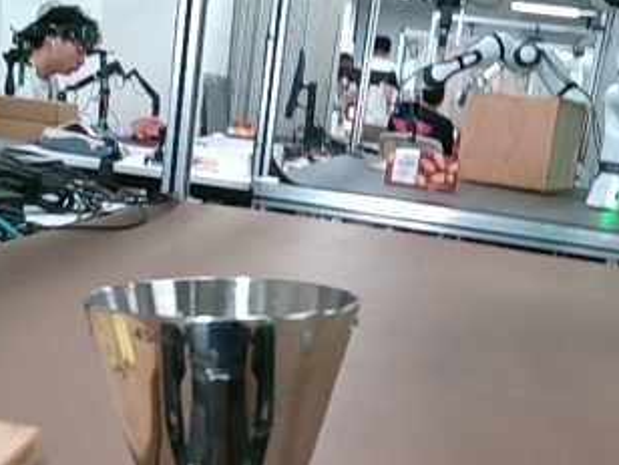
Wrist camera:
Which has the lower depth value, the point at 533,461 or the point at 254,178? The point at 533,461
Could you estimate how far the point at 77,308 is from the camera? About 64.1 cm
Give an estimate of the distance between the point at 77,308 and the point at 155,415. About 55.7 cm
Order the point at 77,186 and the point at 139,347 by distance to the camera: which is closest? The point at 139,347
